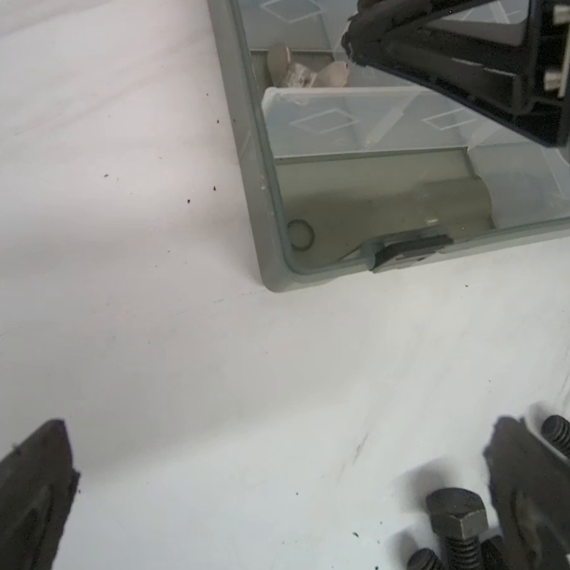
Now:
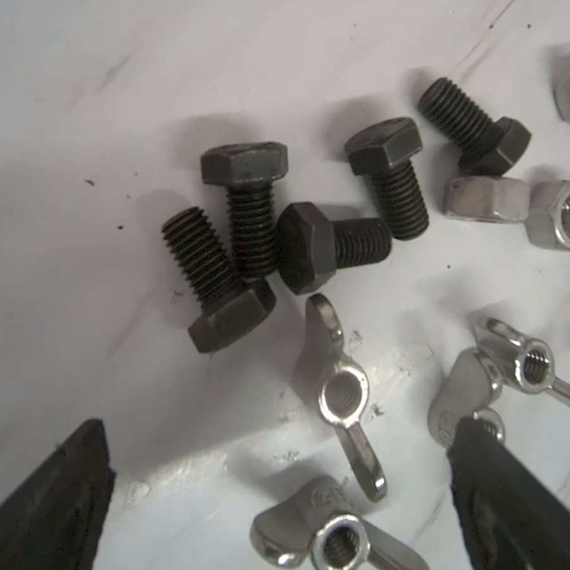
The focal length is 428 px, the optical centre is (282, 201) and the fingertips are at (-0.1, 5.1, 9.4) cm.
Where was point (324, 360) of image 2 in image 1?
out of view
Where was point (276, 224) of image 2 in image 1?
[482, 560]
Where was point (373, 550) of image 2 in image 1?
out of view
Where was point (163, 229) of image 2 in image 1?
out of view
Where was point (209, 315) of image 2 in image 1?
out of view
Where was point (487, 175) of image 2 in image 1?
out of view
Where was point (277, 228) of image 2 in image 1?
[484, 563]
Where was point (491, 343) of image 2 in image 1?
out of view
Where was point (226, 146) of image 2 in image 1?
[437, 497]
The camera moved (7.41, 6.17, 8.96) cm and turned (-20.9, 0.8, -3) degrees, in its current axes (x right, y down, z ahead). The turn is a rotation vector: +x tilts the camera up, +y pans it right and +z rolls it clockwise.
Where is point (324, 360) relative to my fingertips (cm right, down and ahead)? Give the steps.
Same point in image 1: out of view, so can't triangulate
Depth by eye ≈ 11.9 cm
Right of the camera ≈ 1.2 cm
Down from the camera ≈ 4.1 cm
From the fingertips = (right, down, depth) − fingertips = (1.2, 4.1, 11.9) − (-0.1, 5.1, 9.4) = (1.3, -1.0, 2.5) cm
Between the fingers? no
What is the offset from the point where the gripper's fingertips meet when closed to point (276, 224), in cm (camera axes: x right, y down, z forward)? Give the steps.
Same point in image 1: (482, 560)
Lens distortion: small
Corrected for the turn = (482, 560) rotated by (20.9, -0.8, 3) degrees = (426, 355)
Shift in x = 426 − 276 = 150 px
Pixels from centre = 426 − 282 = 144 px
Depth = (focal length × move right − pixels from centre × move ahead) ÷ shift = (428 × 7.41 − 144 × 8.96) ÷ 150 = (3171.48 − 1290.24) ÷ 150 = 1881.24 ÷ 150 = 12.5 cm
Right of the camera = (x − centre x) × depth ÷ focal length = (276 − 282) × 12.5 ÷ 428 = -0.2 cm
Down from the camera = (y − centre y) × depth ÷ focal length = (224 − 201) × 12.5 ÷ 428 = 0.7 cm
From the fingertips = (right, down, depth) − fingertips = (-0.2, 0.7, 12.5) − (-0.1, 5.1, 9.4) = (-0.1, -4.4, 3.1) cm
Between the fingers? no
